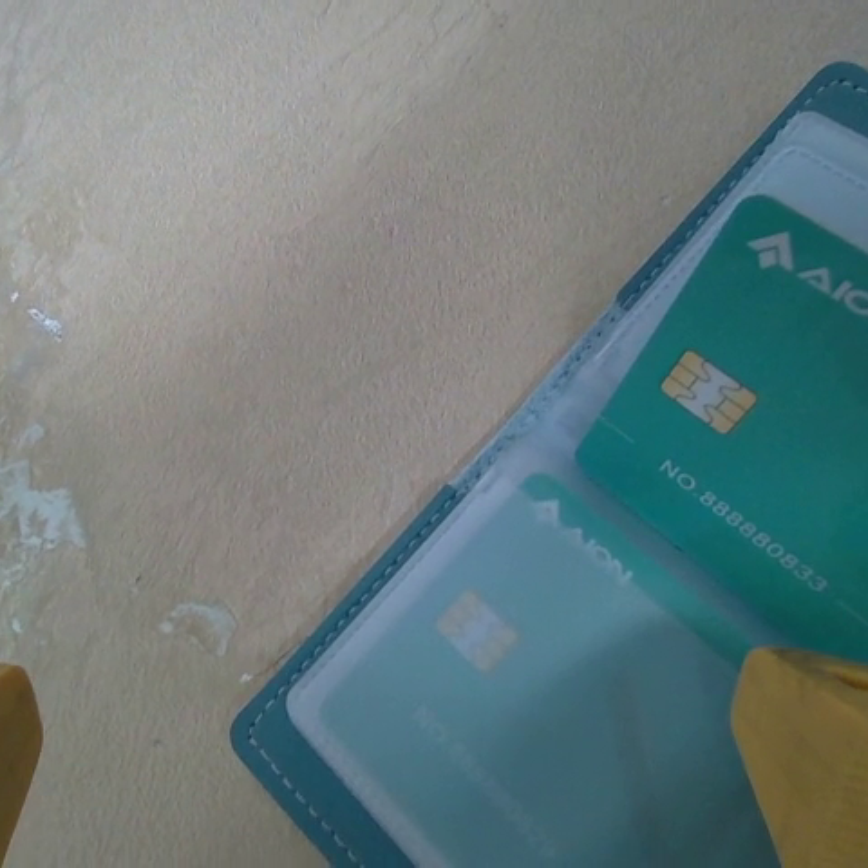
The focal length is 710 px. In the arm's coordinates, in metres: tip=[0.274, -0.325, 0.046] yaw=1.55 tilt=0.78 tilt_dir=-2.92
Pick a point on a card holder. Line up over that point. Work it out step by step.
Card holder: at (422, 733)
Going straight down, the gripper lands at: (408, 679)
Error right in the picture ~ 0.002 m
Error up in the picture ~ -0.009 m
Picture right, in the arm's axes = (cos(yaw), sin(yaw)) = (cos(1.55), sin(1.55)) = (0.021, 1.000)
Picture up, in the arm's axes = (-sin(yaw), cos(yaw)) = (-1.000, 0.021)
Move = error right * picture right + error up * picture up = 0.002 * (0.021, 1.000) + (-0.009) * (-1.000, 0.021) = (0.009, 0.002) m
New position = tip + move = (0.274, -0.325) + (0.009, 0.002) = (0.283, -0.323) m
Length of the move = sqrt(0.009**2 + 0.002**2) = 0.009 m
Lined up to begin with (within 0.02 m)? 0.009 < 0.02, so yes
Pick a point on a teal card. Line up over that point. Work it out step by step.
Teal card: at (521, 709)
Going straight down, the gripper lands at: (408, 679)
Error right in the picture ~ 0.018 m
Error up in the picture ~ -0.005 m
Picture right, in the arm's axes = (cos(yaw), sin(yaw)) = (cos(1.55), sin(1.55)) = (0.021, 1.000)
Picture up, in the arm's axes = (-sin(yaw), cos(yaw)) = (-1.000, 0.021)
Move = error right * picture right + error up * picture up = 0.018 * (0.021, 1.000) + (-0.005) * (-1.000, 0.021) = (0.005, 0.018) m
New position = tip + move = (0.274, -0.325) + (0.005, 0.018) = (0.279, -0.307) m
Length of the move = sqrt(0.005**2 + 0.018**2) = 0.019 m
Lined up to begin with (within 0.02 m)? 0.019 < 0.02, so yes
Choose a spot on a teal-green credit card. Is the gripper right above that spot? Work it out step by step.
Teal-green credit card: at (747, 434)
Going straight down, the gripper lands at: (408, 679)
Error right in the picture ~ 0.048 m
Error up in the picture ~ 0.031 m
Picture right, in the arm's axes = (cos(yaw), sin(yaw)) = (cos(1.55), sin(1.55)) = (0.021, 1.000)
Picture up, in the arm's axes = (-sin(yaw), cos(yaw)) = (-1.000, 0.021)
Move = error right * picture right + error up * picture up = 0.048 * (0.021, 1.000) + 0.031 * (-1.000, 0.021) = (-0.030, 0.049) m
New position = tip + move = (0.274, -0.325) + (-0.030, 0.049) = (0.244, -0.276) m
Length of the move = sqrt((-0.030)**2 + 0.049**2) = 0.057 m
Lined up (within 0.02 m)? 0.057 >= 0.02, so no
